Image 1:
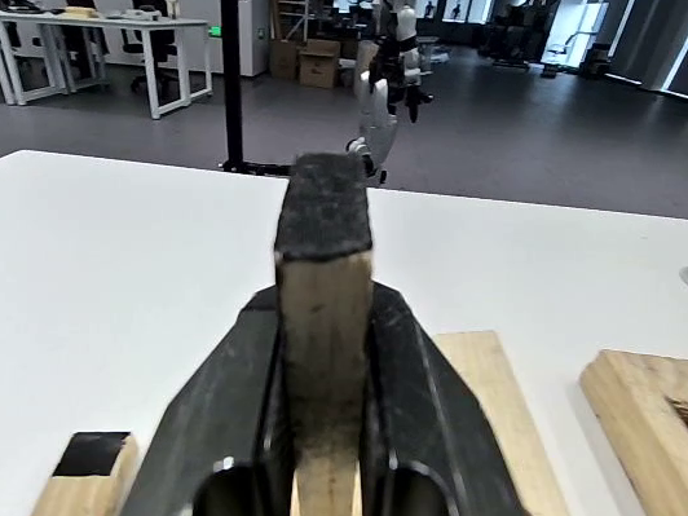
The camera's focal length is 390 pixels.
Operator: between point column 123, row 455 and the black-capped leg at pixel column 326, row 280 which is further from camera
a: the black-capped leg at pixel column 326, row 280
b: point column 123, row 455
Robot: b
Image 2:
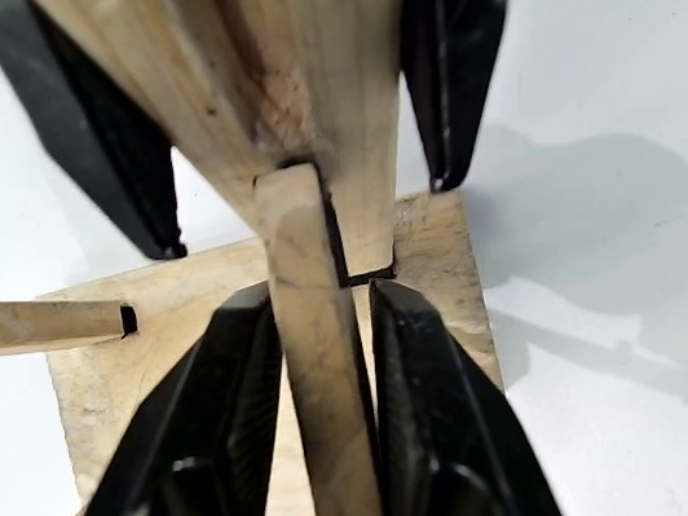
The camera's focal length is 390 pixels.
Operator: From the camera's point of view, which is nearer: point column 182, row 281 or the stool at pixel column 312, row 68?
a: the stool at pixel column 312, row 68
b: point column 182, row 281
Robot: a
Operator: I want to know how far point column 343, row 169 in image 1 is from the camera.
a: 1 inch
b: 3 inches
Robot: b
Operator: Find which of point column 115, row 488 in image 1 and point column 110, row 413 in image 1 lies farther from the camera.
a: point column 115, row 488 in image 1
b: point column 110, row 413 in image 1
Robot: b
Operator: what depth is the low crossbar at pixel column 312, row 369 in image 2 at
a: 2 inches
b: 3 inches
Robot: b
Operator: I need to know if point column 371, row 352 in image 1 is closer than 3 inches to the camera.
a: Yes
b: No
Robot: a
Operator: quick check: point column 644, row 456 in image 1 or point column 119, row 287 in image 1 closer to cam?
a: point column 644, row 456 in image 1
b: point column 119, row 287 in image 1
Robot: a
